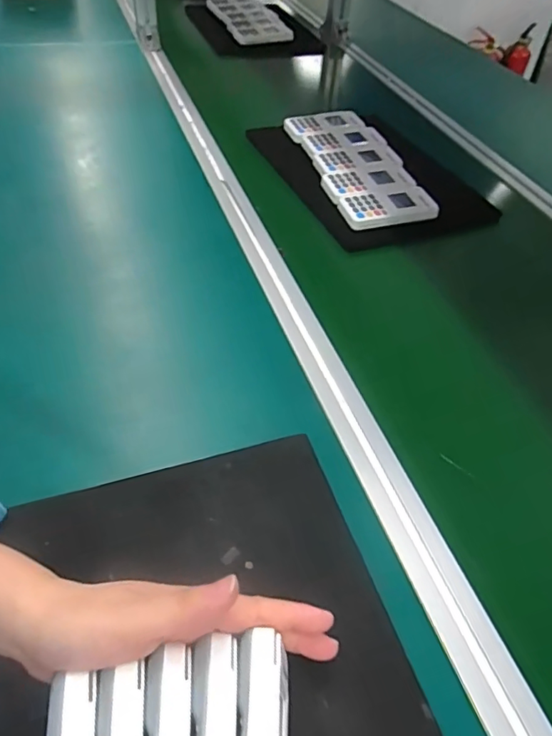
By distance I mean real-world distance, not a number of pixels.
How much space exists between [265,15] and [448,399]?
95.5 centimetres

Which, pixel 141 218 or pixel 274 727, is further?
pixel 141 218

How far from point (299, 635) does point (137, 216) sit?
0.557m

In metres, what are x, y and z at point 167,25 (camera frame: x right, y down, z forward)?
(-0.260, -0.825, 1.243)

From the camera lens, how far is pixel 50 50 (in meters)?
1.026

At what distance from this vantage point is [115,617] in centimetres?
25.3

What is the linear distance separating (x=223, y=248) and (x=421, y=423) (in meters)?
0.410

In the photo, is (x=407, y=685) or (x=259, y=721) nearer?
(x=259, y=721)

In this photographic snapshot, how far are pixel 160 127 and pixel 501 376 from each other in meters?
0.669

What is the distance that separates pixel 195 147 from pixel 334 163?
0.220m

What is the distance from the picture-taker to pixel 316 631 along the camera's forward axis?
0.974ft

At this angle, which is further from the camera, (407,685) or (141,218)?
(141,218)

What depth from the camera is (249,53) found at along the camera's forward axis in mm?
1127

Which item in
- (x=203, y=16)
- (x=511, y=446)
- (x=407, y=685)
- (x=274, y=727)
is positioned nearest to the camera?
(x=274, y=727)

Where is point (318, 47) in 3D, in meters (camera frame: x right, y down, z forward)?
(0.091, -0.689, 1.110)

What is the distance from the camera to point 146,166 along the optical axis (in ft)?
2.482

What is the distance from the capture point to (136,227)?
2.168ft

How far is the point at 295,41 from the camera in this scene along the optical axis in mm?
1108

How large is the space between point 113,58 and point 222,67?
239 millimetres

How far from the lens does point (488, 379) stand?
772mm

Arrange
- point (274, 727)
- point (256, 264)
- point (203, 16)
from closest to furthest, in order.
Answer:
point (274, 727), point (256, 264), point (203, 16)

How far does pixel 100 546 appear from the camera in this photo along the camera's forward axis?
370 mm

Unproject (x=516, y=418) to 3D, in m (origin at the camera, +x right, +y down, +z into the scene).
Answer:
(0.356, 0.076, 0.765)
